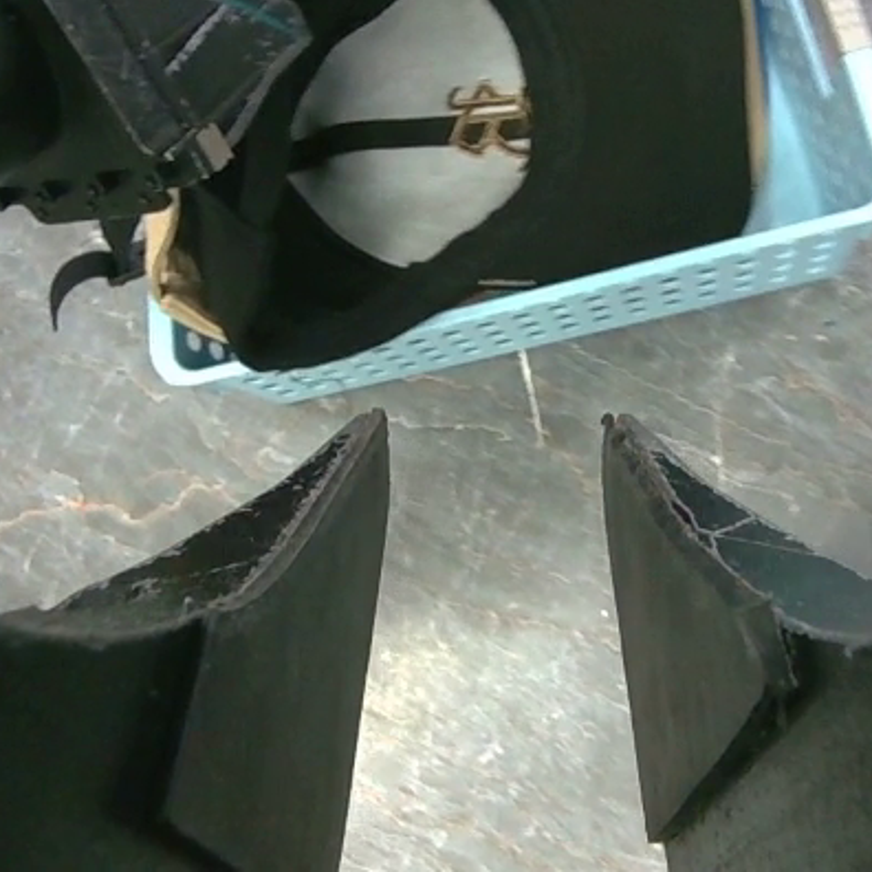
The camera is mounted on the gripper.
Need the left-right offset of the basket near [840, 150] wrt the fingertips.
right: 5.4 inches

How much reach is still needed along the approach axis to get level with the basket?
7.6 inches

